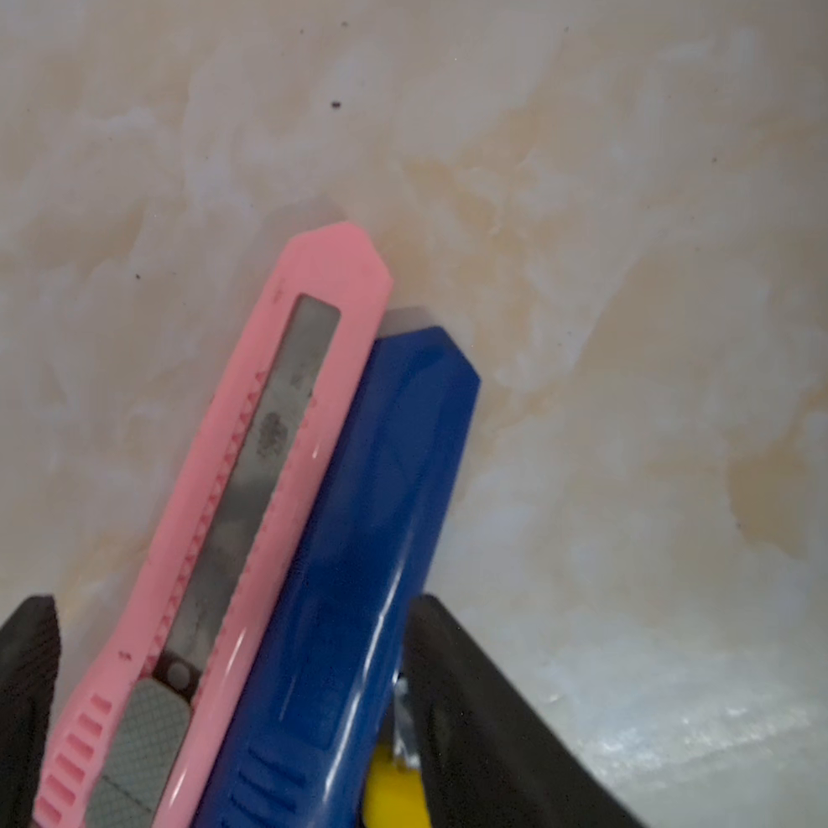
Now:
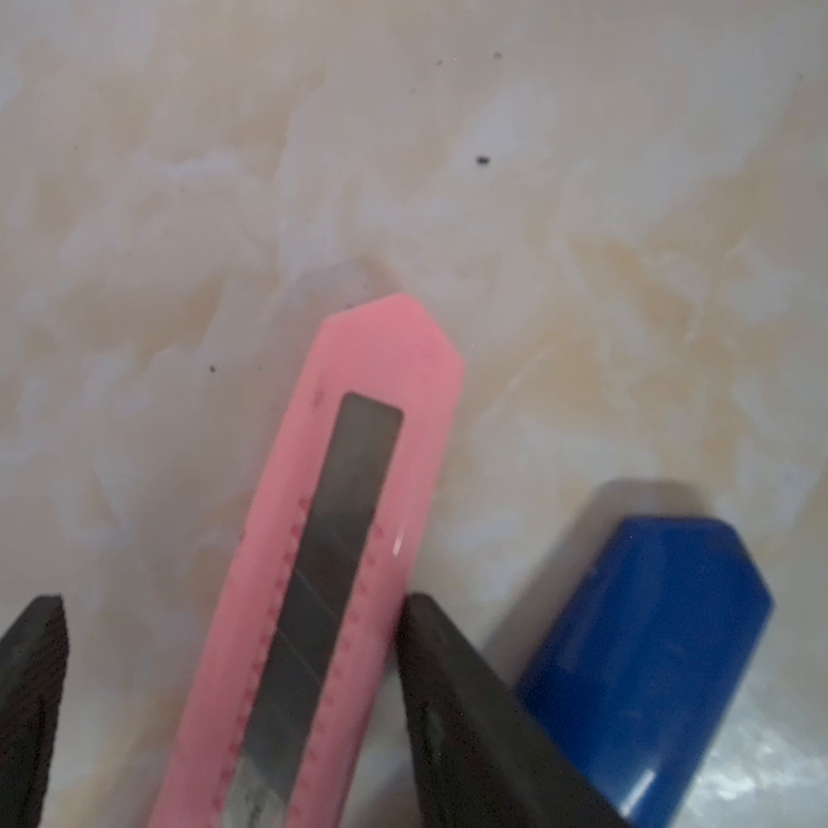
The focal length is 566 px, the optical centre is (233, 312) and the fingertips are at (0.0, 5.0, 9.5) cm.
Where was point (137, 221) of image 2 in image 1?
[77, 165]
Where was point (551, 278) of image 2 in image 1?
[389, 192]
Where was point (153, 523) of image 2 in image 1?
[96, 400]
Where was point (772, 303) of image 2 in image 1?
[552, 202]
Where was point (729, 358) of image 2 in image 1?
[522, 245]
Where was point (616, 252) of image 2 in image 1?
[436, 169]
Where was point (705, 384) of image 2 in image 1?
[505, 266]
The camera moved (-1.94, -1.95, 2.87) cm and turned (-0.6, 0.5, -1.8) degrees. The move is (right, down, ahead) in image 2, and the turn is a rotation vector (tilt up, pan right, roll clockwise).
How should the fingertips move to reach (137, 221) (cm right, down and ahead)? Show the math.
Match in image 1: (77, 165)
Lens distortion: small, but non-square pixels can throw off triangulation
Depth ~ 10.5 cm
Right of the camera = (x - centre x) * depth / focal length = (137 - 233) * 10.5 / 566 = -1.8 cm
Down from the camera = (y - centre y) * depth / focal length = (221 - 312) * 10.5 / 566 = -1.7 cm
Offset = (right, down, depth) - fingertips = (-1.8, -1.7, 10.5) - (0.0, 5.0, 9.5) = (-1.8, -6.7, 1.0) cm
Is that point where the fingertips would close? no
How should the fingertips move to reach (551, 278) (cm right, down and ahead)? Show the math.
Match in image 1: (389, 192)
Lens distortion: small
Without the rotation = (389, 192) rotated by (0.6, -0.5, 1.8) degrees = (388, 191)
Parallax in x = 388 - 551 = -163 px
Pixels from centre = 388 - 233 = 155 px
Depth = (focal length * move right - pixels from centre * move ahead) / parallax = (566 * (-1.94) - 155 * 2.87) / (-163) = (-1098.04 - 444.85) / (-163) = -1542.89 / (-163) = 9.5 cm
Right of the camera = (x - centre x) * depth / focal length = (551 - 233) * 9.5 / 566 = 5.3 cm
Down from the camera = (y - centre y) * depth / focal length = (278 - 312) * 9.5 / 566 = -0.6 cm
Offset = (right, down, depth) - fingertips = (5.3, -0.6, 9.5) - (0.0, 5.0, 9.5) = (5.3, -5.6, 0.0) cm
Is that point where the fingertips would close? no
